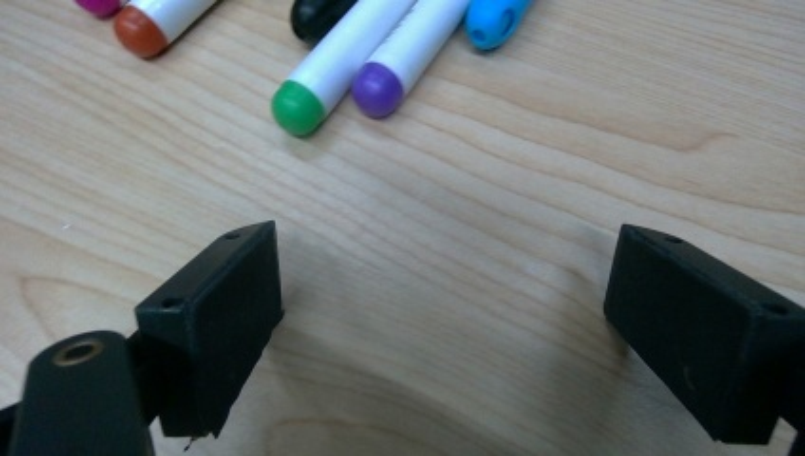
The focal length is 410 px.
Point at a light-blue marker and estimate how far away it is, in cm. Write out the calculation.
Pixel: (485, 25)
Edge pixels: (466, 25), (517, 25)
Size in pixels = 517 - 466 = 51 px
Physical size ≈ 1.7 cm
Depth = focal length * physical size / size in pixels = 410 * 1.7 / 51 = 13.7 cm
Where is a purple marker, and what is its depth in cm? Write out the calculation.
Pixel: (390, 73)
Edge pixels: (390, 38), (425, 64)
Size in pixels = sqrt((425 - 390)^2 + (64 - 38)^2) = 44 px
Physical size ≈ 1.3 cm
Depth = focal length * physical size / size in pixels = 410 * 1.3 / 44 = 12.1 cm
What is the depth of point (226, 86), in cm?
13.6
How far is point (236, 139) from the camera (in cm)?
12.6
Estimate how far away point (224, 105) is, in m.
0.13
